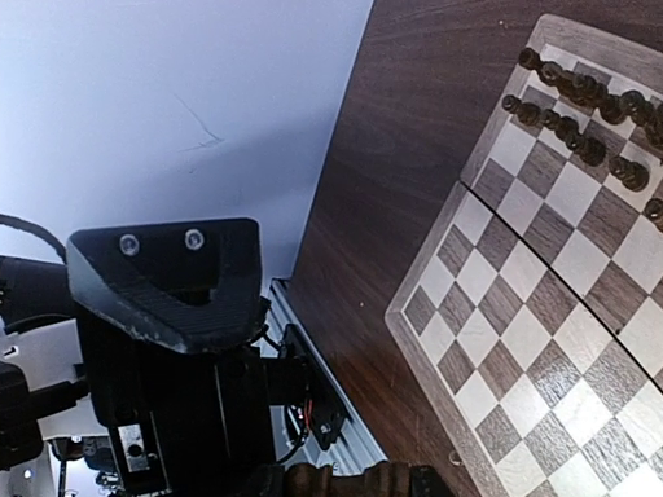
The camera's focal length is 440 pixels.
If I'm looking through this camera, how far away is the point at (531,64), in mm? About 233 mm.
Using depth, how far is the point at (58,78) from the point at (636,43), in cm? About 63.2 cm.
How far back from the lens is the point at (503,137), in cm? About 28.6 cm.
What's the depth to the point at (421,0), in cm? About 44.2 cm.
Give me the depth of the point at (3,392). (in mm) About 124 mm.
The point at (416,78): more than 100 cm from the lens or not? Nope.
